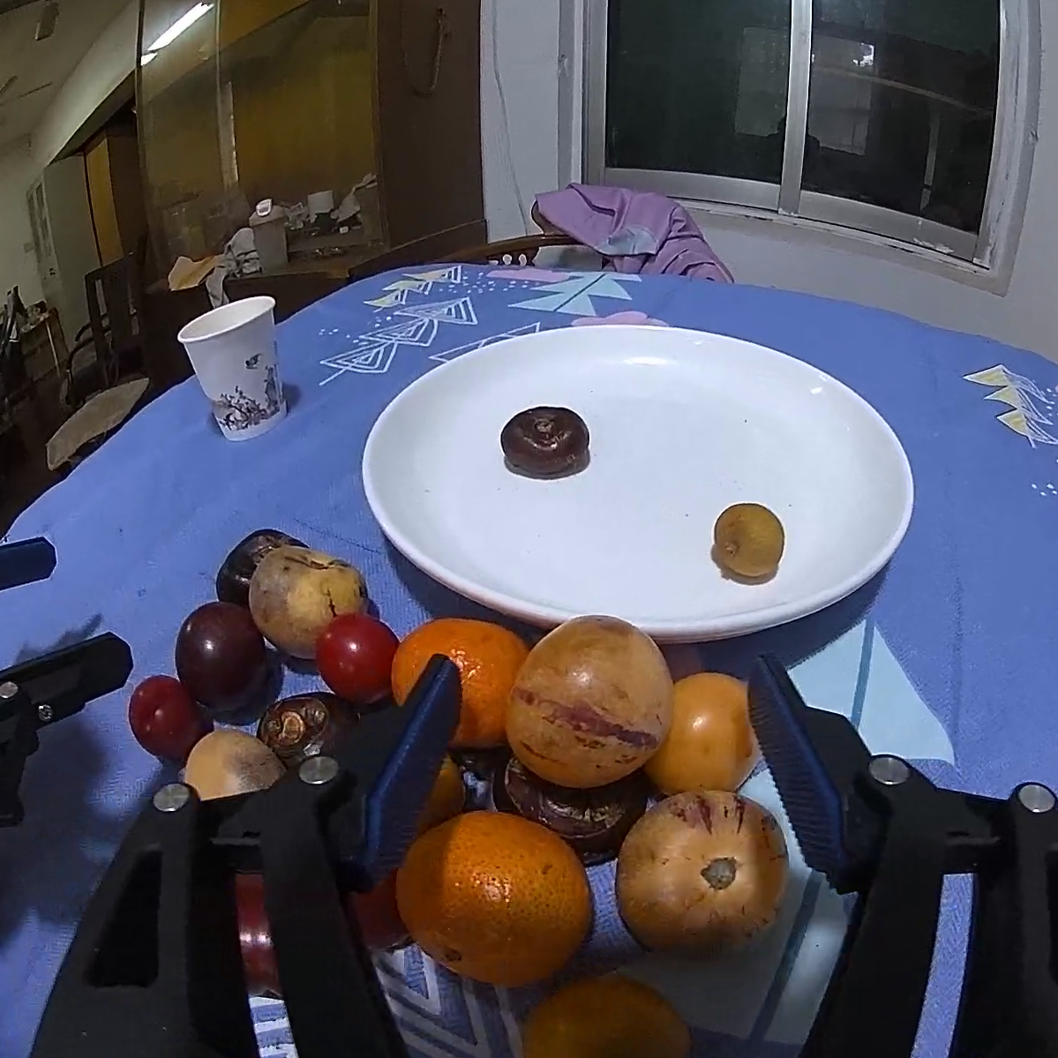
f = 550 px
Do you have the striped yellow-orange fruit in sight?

Yes.

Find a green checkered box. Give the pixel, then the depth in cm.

This photo doesn't show any green checkered box.

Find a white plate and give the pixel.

(834, 417)

